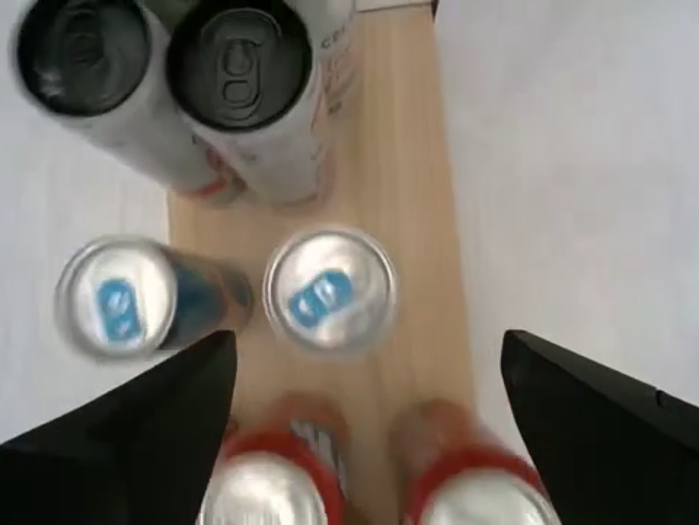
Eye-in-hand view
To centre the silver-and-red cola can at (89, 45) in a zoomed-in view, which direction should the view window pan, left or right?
left
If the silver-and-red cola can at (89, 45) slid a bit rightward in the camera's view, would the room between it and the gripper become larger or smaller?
smaller
